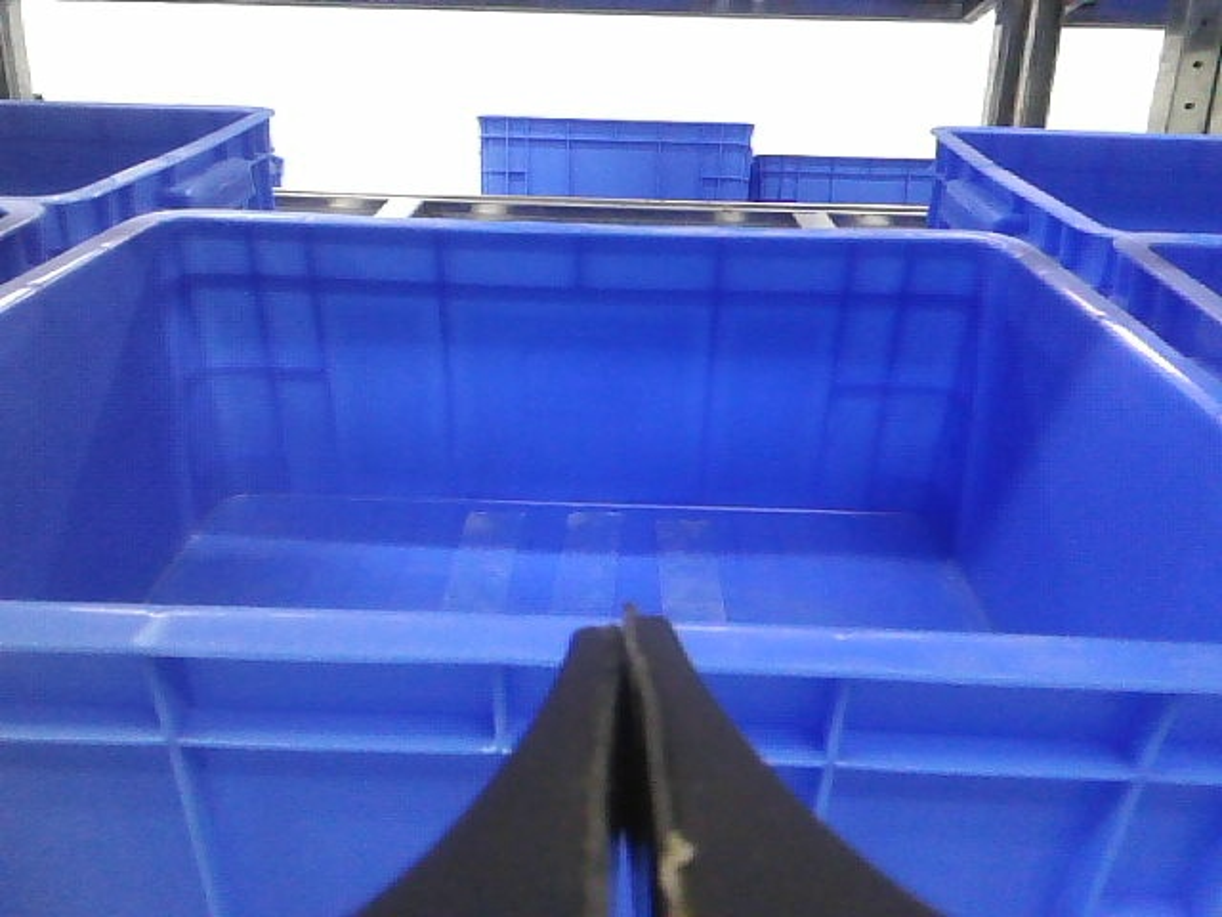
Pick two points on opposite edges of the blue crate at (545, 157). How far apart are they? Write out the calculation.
Actual size ≈ 38.0 cm
Opposite edges: (483, 155), (750, 162)
Size in pixels = √((750 - 483)² + (162 - 155)²) = 267 px
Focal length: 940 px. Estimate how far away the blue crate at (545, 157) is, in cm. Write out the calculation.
Distance = focal length × actual size / size in pixels = 940 × 38.0 / 267 = 133.8 cm
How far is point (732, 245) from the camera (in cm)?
45.9
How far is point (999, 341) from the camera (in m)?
0.45
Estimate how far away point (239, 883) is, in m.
0.22
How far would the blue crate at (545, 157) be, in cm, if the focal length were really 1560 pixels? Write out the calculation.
Distance = focal length × actual size / size in pixels = 1560 × 38.0 / 267 = 222.0 cm
